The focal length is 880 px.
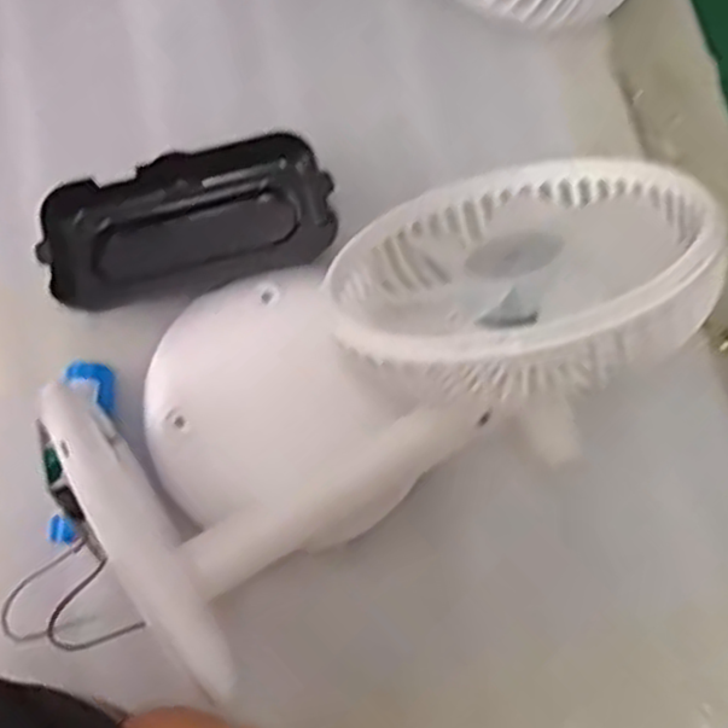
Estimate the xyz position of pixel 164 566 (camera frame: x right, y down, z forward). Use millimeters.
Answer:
(-65, 66, 288)

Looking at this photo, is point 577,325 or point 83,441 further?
point 83,441

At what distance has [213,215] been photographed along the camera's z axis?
354mm

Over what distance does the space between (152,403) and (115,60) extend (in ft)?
0.525

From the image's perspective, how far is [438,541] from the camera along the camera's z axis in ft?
1.123

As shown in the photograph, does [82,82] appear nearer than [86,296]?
No

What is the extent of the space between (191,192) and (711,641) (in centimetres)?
26.2

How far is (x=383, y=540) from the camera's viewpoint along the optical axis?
33.9cm

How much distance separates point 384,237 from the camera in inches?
13.41

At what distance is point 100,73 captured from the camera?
38.4 cm

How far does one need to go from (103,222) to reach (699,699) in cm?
28.7

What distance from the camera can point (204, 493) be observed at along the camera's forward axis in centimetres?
30.5

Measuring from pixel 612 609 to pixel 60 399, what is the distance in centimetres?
21.4

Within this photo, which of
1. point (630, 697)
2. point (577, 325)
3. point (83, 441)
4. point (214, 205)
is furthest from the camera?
point (214, 205)

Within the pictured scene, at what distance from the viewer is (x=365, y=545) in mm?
337

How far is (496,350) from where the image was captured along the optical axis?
0.239 meters

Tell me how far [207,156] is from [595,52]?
0.170m

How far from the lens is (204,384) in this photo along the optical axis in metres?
0.328

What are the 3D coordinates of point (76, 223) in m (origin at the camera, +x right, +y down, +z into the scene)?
(-0.114, -0.056, 0.347)

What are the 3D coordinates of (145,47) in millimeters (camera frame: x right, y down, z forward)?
(-97, -140, 384)

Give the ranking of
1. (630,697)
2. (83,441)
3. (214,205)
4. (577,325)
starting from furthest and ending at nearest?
(214,205)
(630,697)
(83,441)
(577,325)

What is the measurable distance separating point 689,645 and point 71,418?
0.234 meters

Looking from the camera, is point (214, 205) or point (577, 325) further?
point (214, 205)
